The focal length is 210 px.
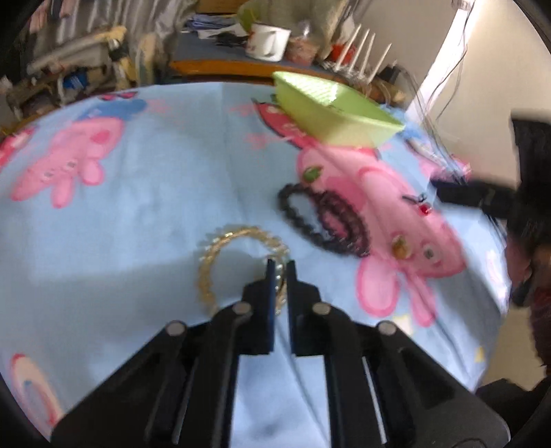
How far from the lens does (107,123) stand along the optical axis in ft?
0.591

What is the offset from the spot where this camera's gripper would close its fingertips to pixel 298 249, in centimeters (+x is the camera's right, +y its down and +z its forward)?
(1.4, -1.3, 1.6)

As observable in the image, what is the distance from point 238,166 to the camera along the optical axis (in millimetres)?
183

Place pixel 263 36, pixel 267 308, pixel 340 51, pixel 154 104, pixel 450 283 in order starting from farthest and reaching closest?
pixel 340 51 → pixel 263 36 → pixel 154 104 → pixel 450 283 → pixel 267 308

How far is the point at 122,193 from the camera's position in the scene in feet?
0.432

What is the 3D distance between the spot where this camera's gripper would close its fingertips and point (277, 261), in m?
0.009

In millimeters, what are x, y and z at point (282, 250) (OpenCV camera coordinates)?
(3, 22, 142)

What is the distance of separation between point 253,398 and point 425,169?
1.382ft

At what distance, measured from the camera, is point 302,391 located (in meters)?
0.088

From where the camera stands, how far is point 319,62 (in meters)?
0.467

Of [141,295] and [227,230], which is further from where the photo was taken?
[227,230]

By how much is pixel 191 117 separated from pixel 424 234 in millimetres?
303

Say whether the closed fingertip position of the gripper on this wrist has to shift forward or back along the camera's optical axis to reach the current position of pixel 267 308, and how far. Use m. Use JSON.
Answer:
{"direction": "back", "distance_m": 0.049}

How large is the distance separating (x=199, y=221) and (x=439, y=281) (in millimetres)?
226

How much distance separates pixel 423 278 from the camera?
0.158 meters

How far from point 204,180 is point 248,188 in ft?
0.121

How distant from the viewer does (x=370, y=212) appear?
192mm

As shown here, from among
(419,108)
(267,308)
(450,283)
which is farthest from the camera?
(419,108)

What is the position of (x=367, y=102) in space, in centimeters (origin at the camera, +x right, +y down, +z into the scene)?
(15.9, -20.5, 31.6)

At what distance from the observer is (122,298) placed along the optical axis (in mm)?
91

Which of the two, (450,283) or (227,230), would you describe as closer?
(227,230)

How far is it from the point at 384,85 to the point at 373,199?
0.567 m

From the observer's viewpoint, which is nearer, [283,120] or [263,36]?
[283,120]

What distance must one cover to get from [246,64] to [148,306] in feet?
1.454

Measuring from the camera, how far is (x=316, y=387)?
0.090 meters

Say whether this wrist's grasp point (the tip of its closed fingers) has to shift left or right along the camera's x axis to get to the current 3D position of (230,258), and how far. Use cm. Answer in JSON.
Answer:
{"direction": "left", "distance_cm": 3.0}

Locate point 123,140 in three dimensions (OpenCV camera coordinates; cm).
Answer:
(-16.4, -8.1, 16.8)
